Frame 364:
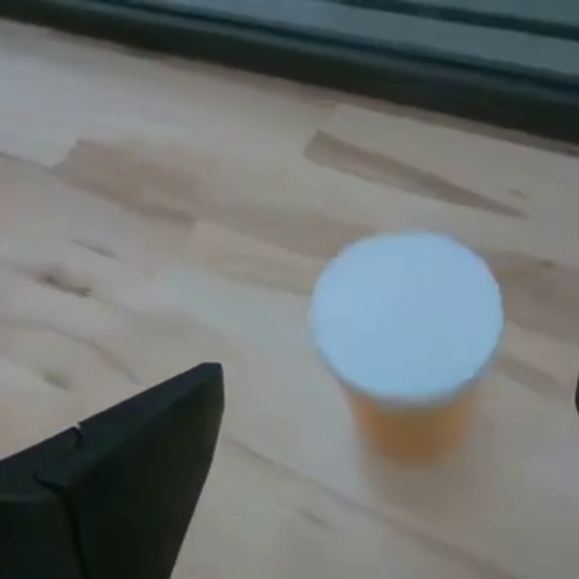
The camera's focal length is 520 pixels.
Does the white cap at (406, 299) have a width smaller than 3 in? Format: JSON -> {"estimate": true}
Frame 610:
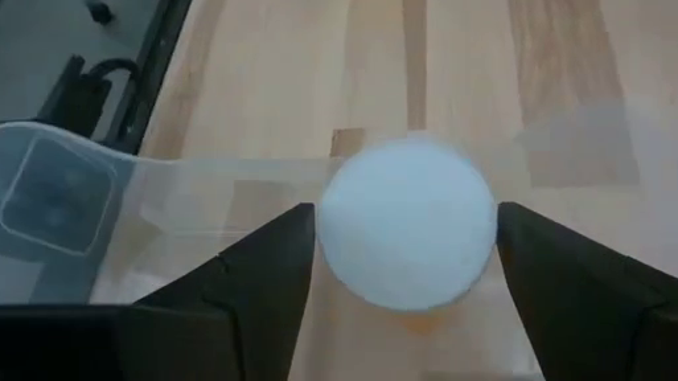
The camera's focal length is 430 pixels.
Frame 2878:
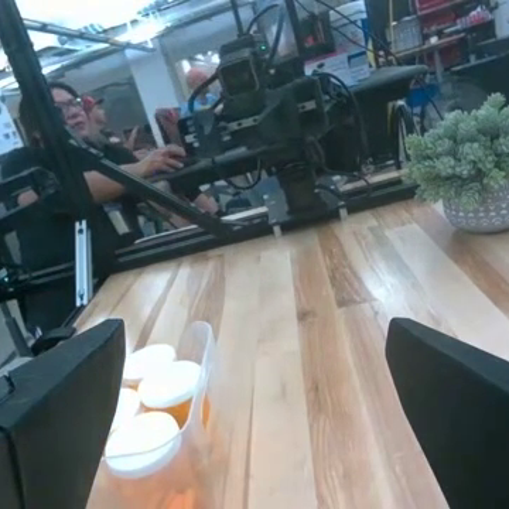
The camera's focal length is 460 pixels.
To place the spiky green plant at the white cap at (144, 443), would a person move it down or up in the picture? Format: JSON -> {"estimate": "down"}
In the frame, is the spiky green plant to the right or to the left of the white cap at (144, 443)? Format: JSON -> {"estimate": "right"}
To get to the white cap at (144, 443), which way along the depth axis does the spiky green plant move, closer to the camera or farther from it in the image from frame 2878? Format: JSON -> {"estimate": "closer"}
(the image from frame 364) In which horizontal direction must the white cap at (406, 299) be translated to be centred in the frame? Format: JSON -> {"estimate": "left"}
